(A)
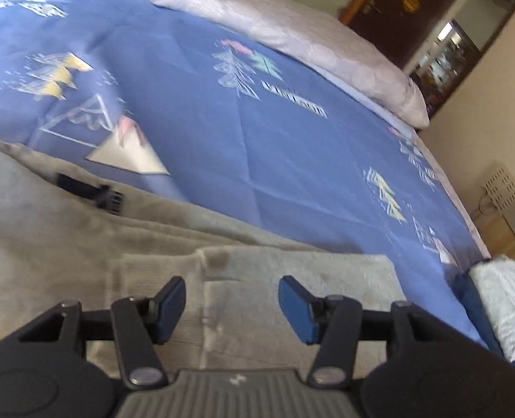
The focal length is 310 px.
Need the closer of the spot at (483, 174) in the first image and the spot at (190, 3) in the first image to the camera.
the spot at (190, 3) in the first image
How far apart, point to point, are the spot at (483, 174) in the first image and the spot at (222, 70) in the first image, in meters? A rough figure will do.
1.78 m
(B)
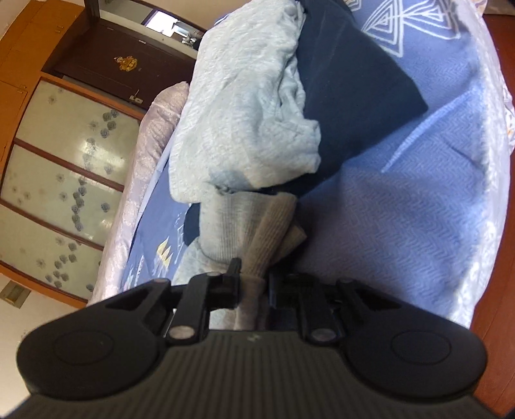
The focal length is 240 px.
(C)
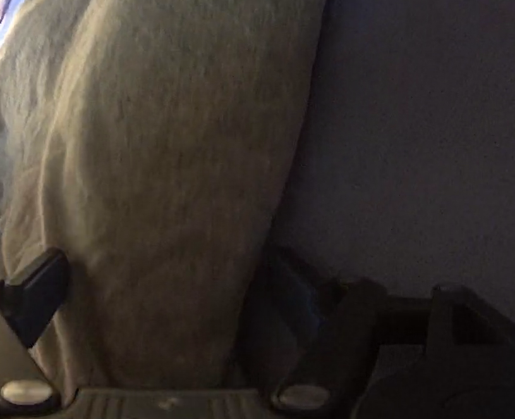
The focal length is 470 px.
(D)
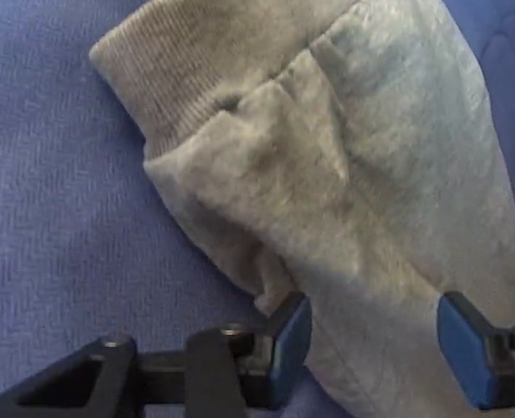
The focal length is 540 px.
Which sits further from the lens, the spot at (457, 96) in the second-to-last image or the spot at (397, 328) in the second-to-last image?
the spot at (457, 96) in the second-to-last image
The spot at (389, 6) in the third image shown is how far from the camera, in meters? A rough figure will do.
0.20 m
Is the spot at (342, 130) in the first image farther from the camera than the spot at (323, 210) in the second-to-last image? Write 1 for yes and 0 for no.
1
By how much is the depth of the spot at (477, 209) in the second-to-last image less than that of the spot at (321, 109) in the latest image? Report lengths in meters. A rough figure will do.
0.04 m
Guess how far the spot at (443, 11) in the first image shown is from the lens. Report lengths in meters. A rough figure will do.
2.04 m
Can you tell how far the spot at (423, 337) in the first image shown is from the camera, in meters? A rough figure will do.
0.08 m
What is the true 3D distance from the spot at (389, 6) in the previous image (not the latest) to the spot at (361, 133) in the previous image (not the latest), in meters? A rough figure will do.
0.06 m
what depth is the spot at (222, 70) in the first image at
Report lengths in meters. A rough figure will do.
0.55 m
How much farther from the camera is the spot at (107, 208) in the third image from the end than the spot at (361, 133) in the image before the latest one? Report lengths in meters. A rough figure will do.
1.81 m
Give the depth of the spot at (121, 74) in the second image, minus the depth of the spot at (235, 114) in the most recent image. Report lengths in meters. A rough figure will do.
1.73 m
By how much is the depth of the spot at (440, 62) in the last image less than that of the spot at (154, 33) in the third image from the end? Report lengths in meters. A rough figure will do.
1.82 m
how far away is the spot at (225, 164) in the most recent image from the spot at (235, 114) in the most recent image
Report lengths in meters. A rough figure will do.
0.02 m
